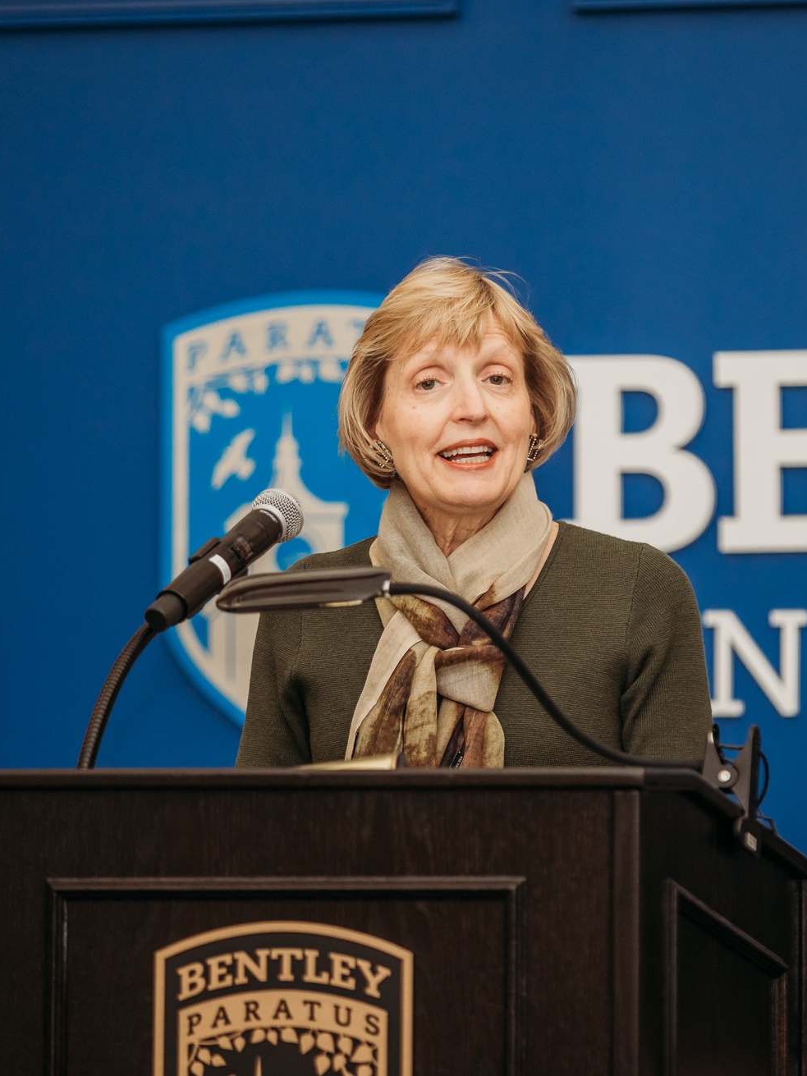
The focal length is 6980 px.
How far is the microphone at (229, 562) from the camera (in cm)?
576.7
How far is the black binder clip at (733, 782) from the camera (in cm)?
568.3
